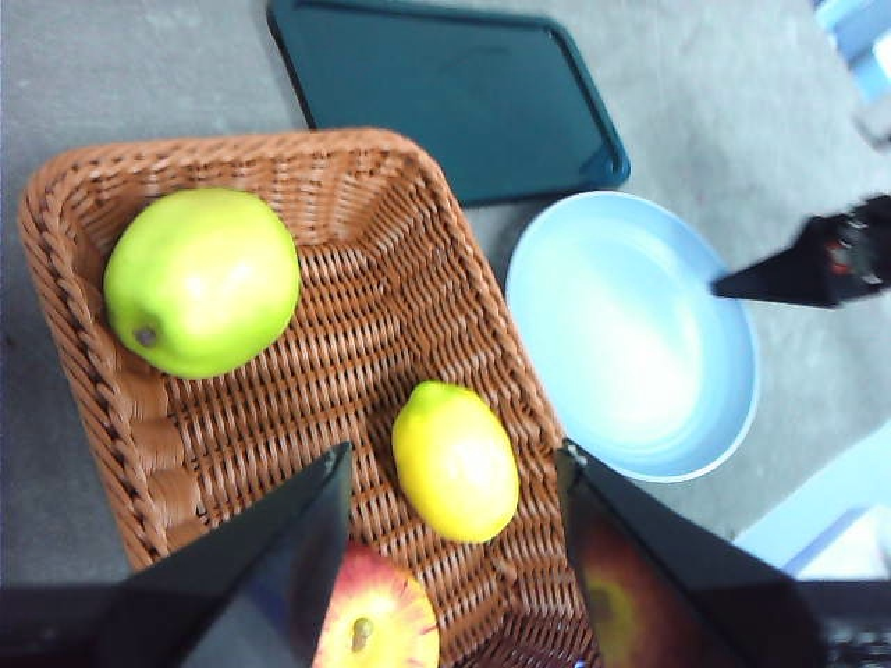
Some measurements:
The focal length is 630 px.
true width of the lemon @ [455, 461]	0.05 metres
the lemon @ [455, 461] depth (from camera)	0.28 metres
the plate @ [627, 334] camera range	0.46 metres
